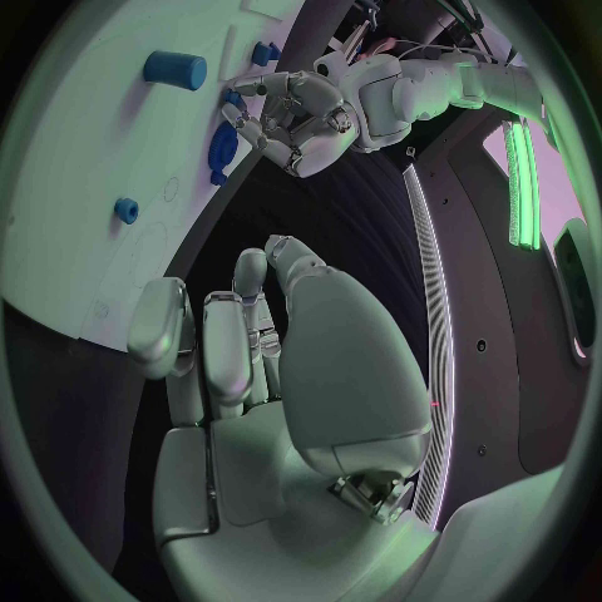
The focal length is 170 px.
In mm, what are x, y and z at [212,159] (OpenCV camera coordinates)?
(-111, -149, 177)

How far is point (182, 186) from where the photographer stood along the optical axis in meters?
0.153

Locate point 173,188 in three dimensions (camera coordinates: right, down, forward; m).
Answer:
(-0.133, -0.097, 0.139)

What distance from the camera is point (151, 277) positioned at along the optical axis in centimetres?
16.2

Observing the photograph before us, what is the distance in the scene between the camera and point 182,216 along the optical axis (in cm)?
18.6

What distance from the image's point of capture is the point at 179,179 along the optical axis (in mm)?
143

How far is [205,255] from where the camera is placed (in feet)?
1.204

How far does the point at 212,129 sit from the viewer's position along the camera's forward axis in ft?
0.486

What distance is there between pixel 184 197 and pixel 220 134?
78 millimetres

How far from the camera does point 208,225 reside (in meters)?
0.335

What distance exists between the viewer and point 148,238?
0.131 m

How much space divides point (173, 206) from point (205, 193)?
0.080 meters

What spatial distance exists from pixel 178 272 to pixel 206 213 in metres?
0.109

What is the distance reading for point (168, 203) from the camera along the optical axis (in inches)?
5.61

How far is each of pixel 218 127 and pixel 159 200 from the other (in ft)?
0.354

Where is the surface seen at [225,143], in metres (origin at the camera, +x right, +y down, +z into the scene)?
(-0.095, -0.168, 0.176)

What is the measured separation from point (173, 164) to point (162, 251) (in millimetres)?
91
